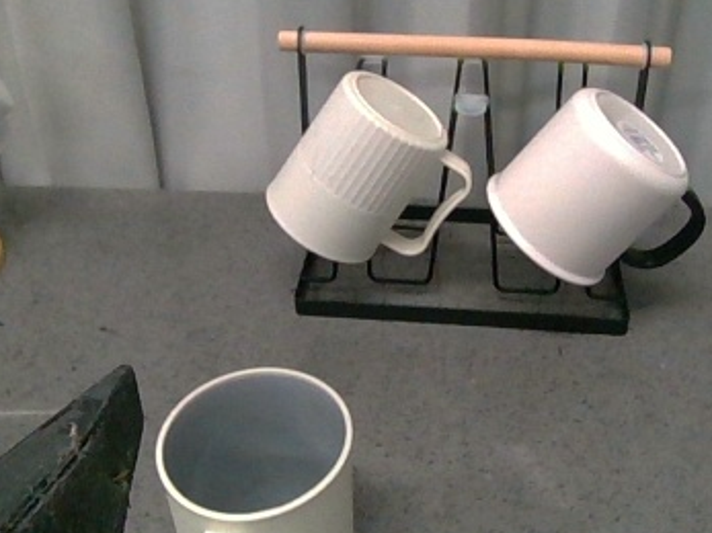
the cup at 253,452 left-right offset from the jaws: left by 7.7 centimetres
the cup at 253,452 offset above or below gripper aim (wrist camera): down by 23.6 centimetres
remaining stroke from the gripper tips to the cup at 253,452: 21.0 centimetres
